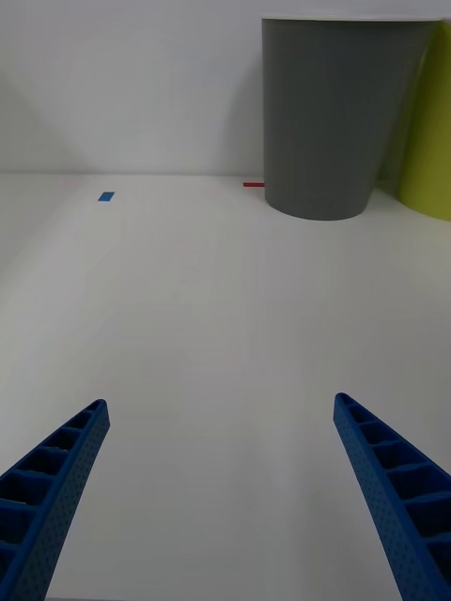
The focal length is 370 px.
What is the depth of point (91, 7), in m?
0.528
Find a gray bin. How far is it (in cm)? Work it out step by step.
Location: (331, 109)
Opposite edges: (346, 217), (349, 20)
Apparent size = √((349 − 346)² + (217 − 20)²) = 197 px
Real size ≈ 22.9 cm
Depth = focal length × real size ÷ apparent size = 370 × 22.9 ÷ 197 = 43.0 cm
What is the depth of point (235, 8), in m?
0.528
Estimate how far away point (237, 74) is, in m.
0.570
